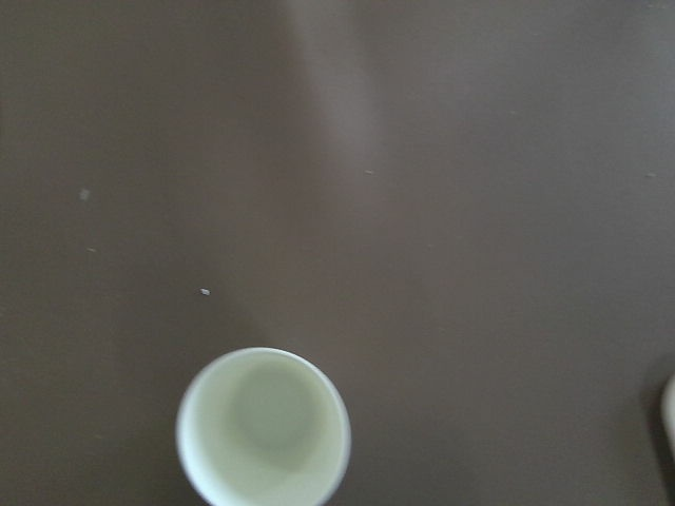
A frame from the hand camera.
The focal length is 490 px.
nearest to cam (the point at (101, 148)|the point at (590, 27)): the point at (101, 148)
